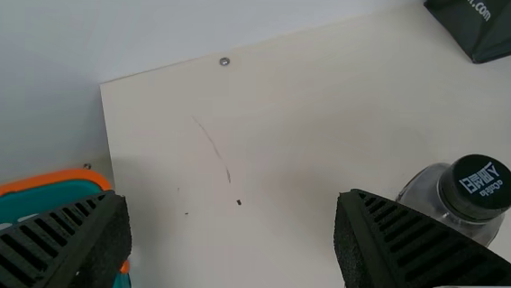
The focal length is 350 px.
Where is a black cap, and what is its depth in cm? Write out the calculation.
Pixel: (477, 187)
Endpoints: (455, 211), (502, 163)
Apparent size = √((502 - 455)² + (211 - 163)²) = 67 px
True size ≈ 4.2 cm
Distance from the camera = focal length · true size / apparent size = 350 · 4.2 / 67 = 21.9 cm
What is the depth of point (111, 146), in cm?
42.4
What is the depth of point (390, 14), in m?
0.516
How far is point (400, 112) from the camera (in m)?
0.435
